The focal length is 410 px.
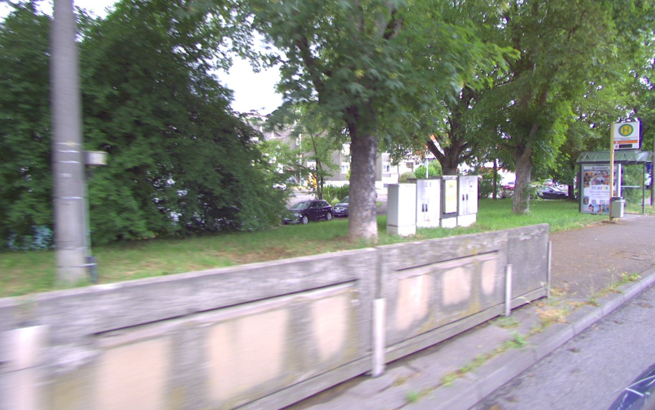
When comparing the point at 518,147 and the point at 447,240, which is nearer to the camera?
the point at 447,240

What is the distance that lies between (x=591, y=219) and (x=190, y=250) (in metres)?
14.0

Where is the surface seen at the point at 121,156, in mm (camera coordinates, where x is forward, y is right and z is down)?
(8149, -4214, -952)

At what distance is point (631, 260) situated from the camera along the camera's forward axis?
8.04 meters

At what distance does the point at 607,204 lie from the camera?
17.4 meters

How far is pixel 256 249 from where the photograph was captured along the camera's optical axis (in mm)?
7166

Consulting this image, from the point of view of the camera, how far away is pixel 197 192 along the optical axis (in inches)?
403

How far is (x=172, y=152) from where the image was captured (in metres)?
8.16

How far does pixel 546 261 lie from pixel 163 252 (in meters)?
6.61

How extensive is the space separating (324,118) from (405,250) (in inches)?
117

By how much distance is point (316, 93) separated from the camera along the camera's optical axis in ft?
21.5

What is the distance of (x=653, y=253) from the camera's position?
8.92 metres

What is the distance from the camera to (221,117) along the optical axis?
38.2 feet

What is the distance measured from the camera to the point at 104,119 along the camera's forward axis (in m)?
7.41

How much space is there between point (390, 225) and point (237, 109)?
582 centimetres

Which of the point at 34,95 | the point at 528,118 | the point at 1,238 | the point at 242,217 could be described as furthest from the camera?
the point at 528,118

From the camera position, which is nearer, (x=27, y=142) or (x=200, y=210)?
(x=27, y=142)

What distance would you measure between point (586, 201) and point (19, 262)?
1967cm

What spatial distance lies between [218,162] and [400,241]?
4.29m

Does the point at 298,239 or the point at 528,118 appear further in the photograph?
the point at 528,118

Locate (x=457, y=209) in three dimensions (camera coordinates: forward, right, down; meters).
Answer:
(11.45, 3.57, 0.12)

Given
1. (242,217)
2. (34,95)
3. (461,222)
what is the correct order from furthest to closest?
(461,222), (242,217), (34,95)

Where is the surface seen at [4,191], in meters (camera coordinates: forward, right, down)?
(6.79, -5.54, -0.22)
